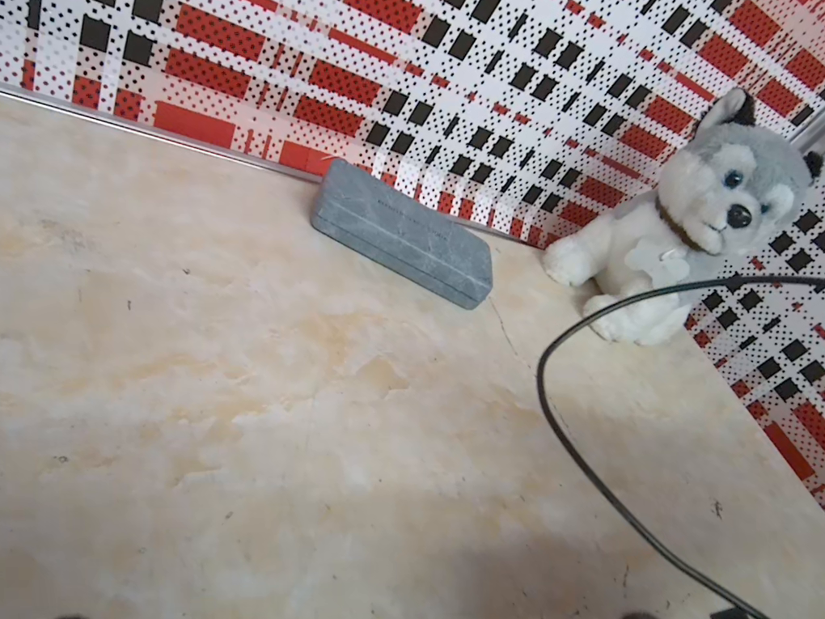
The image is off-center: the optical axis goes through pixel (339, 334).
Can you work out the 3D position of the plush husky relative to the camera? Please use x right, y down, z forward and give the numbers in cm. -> (30.7, -10.3, 50.4)
